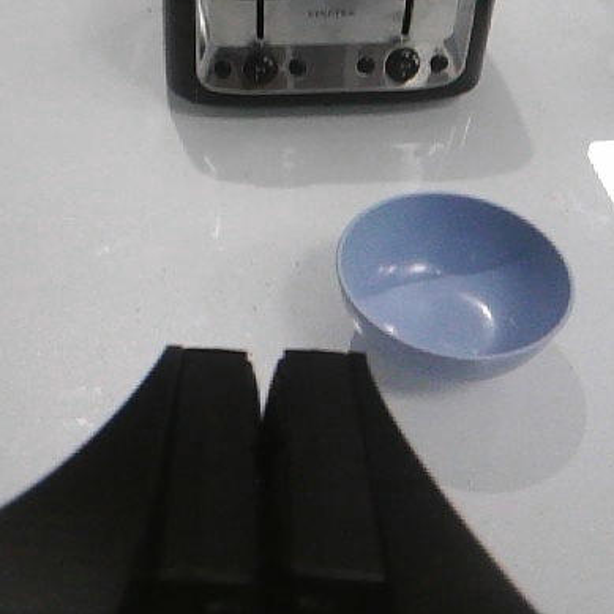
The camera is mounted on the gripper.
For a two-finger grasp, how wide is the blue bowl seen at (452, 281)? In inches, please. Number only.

5.2

